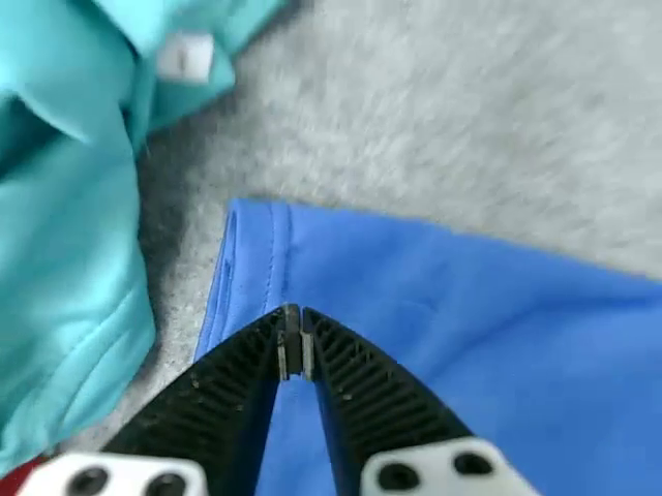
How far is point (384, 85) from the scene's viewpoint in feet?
0.601

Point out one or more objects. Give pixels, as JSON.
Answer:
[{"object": "blue shirt", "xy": [464, 341]}]

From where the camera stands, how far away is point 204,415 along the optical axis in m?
0.089

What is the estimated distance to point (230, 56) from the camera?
0.176 metres

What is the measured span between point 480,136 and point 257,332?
0.125 meters

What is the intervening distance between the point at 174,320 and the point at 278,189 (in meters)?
0.062

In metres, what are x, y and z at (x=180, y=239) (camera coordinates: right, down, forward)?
(-0.050, -0.001, 0.173)

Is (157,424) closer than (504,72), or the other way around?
(157,424)

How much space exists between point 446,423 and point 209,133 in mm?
131

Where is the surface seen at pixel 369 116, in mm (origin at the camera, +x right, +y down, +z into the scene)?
(20, -49, 182)

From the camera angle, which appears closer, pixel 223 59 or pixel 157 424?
pixel 157 424

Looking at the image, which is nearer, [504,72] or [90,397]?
[90,397]

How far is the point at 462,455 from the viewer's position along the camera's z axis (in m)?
0.076

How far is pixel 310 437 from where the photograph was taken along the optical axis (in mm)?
168

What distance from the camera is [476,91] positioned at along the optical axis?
0.617 feet

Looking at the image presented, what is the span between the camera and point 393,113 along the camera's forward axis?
0.184m

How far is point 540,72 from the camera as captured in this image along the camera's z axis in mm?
192

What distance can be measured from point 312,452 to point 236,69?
0.469 feet
